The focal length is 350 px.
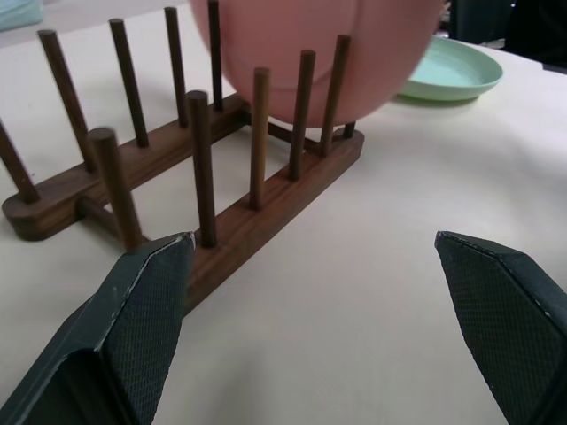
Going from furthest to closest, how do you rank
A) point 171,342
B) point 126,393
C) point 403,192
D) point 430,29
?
point 403,192 > point 430,29 > point 171,342 > point 126,393

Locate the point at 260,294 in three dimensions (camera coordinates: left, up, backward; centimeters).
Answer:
(1.2, -4.1, -17.8)

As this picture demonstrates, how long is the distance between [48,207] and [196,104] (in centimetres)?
11.8

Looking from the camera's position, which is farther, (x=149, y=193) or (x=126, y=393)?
(x=149, y=193)

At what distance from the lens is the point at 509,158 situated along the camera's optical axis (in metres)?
0.296

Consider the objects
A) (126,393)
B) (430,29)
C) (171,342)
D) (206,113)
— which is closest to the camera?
(126,393)

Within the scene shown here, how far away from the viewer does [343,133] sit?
0.265 metres

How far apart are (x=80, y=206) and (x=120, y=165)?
0.108 metres

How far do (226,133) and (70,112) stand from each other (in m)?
0.120

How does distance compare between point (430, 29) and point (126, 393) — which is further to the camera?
point (430, 29)

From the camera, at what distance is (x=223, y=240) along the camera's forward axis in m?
0.176

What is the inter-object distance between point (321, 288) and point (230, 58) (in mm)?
176

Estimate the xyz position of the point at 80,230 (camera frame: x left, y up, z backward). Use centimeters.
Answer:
(11.7, -1.0, -19.8)

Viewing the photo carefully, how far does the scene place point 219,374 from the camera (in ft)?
0.475

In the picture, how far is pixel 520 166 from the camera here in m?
0.289

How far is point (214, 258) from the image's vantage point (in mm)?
168

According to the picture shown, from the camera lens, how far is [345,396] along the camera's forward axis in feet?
0.469

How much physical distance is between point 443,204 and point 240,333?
6.63 inches

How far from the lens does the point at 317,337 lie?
0.162 meters

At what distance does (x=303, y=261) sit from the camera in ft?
0.646

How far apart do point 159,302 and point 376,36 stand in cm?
18.6

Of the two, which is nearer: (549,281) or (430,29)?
(549,281)

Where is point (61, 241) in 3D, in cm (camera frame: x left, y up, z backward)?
(12.3, -1.5, -19.1)
